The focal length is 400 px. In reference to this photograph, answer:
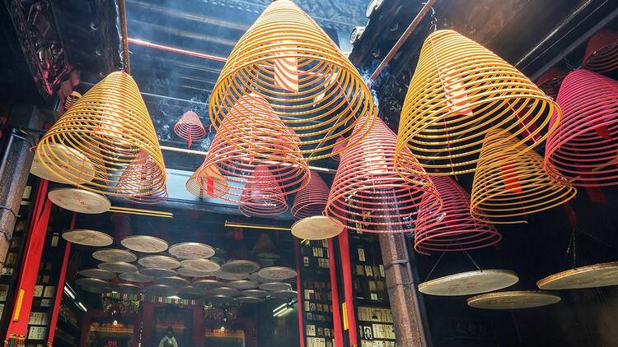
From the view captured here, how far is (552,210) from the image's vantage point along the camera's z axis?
447 centimetres

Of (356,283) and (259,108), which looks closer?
(259,108)

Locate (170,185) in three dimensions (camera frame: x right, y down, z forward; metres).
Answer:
(-1.99, 0.17, 5.73)

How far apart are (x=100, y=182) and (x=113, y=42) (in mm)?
2620

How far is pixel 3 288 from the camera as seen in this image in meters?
4.99

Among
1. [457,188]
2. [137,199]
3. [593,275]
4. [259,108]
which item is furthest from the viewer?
[137,199]

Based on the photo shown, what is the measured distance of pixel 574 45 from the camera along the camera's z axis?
10.1 ft

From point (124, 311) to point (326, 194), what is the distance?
10.1 meters

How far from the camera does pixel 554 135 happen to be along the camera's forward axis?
89.8 inches

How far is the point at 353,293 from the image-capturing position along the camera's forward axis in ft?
18.0

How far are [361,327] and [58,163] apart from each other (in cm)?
430

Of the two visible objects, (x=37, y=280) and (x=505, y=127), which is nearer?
(x=505, y=127)

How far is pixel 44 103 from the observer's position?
364cm

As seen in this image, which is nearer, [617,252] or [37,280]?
[617,252]

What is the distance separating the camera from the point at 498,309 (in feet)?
15.3

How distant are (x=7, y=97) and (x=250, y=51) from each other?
3.16m

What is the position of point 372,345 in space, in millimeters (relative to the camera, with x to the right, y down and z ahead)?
(887, 2428, 5621)

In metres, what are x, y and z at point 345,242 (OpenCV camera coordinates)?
(0.51, 0.97, 5.59)

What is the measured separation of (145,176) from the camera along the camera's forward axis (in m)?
2.90

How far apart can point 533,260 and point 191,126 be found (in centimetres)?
450

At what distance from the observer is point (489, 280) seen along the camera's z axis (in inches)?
127

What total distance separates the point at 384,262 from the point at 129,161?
277cm

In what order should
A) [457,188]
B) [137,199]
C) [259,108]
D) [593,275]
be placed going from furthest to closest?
[137,199] → [457,188] → [593,275] → [259,108]
